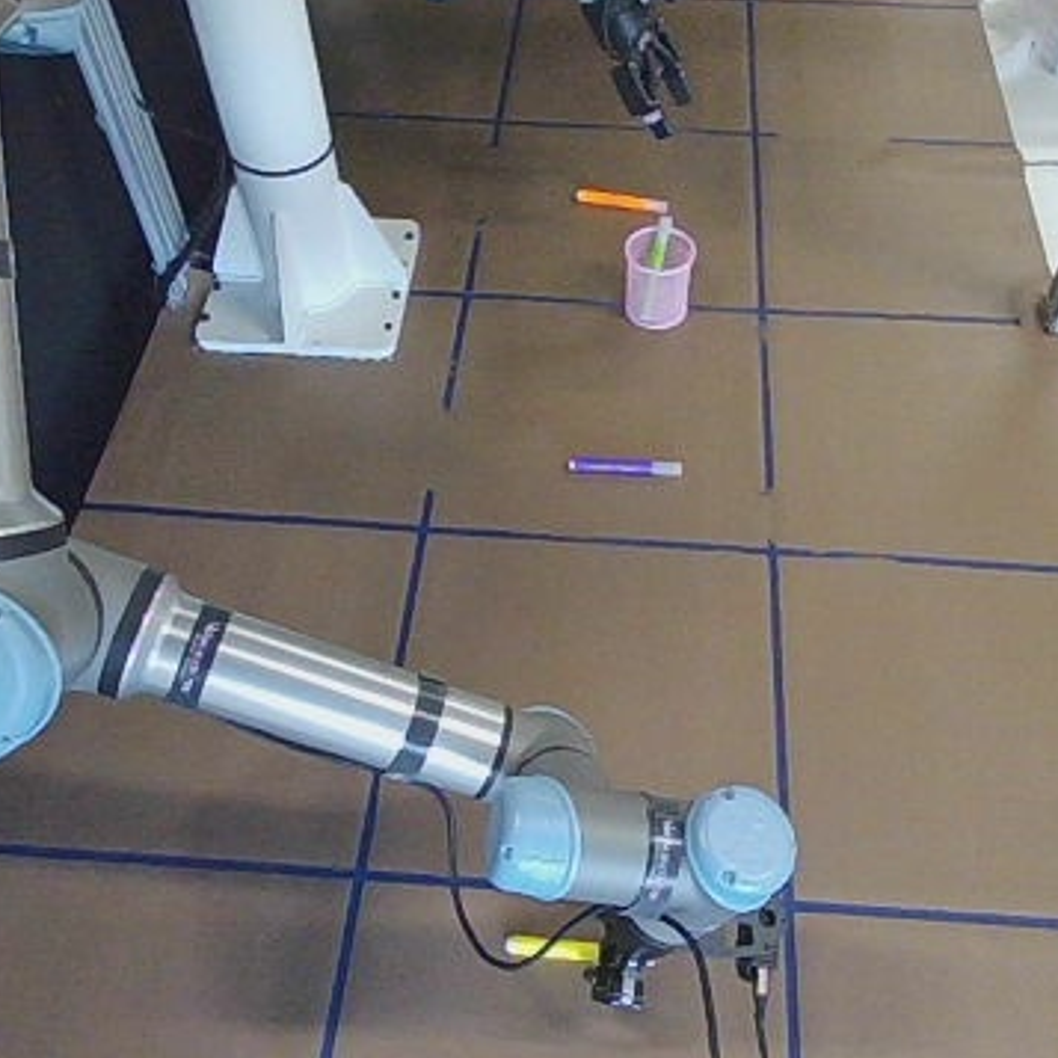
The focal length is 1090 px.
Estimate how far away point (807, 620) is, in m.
1.187
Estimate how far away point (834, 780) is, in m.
1.077
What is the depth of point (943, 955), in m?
0.982
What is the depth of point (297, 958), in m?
0.984
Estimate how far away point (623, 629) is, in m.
1.181
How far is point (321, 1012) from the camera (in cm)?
95.7
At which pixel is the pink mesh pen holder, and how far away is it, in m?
(656, 274), 1.455 m
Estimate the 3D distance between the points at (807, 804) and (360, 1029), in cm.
46.1
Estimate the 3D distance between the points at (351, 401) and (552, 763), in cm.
74.1
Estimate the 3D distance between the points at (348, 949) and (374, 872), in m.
0.073
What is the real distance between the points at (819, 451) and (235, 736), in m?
0.746
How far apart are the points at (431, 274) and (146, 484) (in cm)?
48.7
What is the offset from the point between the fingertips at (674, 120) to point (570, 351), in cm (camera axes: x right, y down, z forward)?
-12.8, 27.1, 7.3
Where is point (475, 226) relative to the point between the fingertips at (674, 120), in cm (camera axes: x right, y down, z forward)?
-26.3, 6.5, 21.3
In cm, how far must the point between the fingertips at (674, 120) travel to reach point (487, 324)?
34.6
